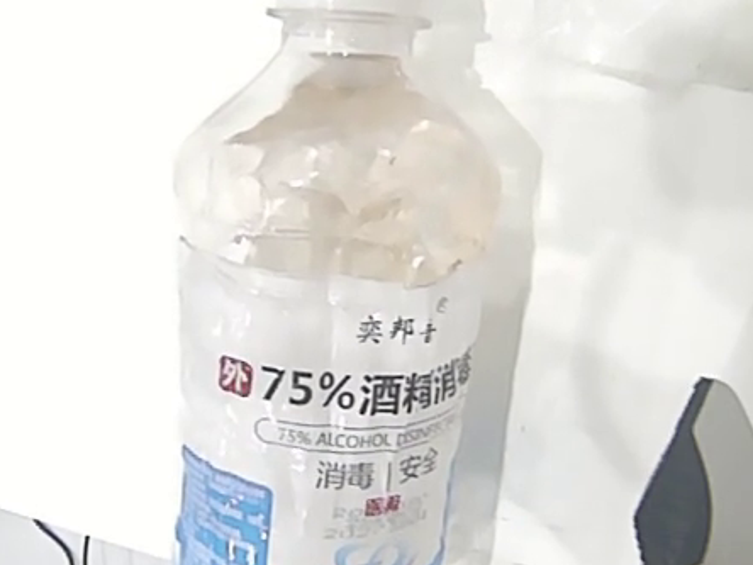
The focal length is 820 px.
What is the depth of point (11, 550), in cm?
124.8
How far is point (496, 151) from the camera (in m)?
0.182
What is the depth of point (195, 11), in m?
0.202
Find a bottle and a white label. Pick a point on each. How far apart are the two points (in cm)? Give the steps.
Bottle: pixel (333, 192), depth: about 14.9 cm
White label: pixel (326, 397), depth: about 15.2 cm
Offset in the image plane: about 3.8 cm
Depth offset = 15.2 - 14.9 = 0.3 cm
Total distance = sqrt(offset in the image plane^2 + depth offset^2) = sqrt(3.8^2 + 0.3^2) = 3.8 cm
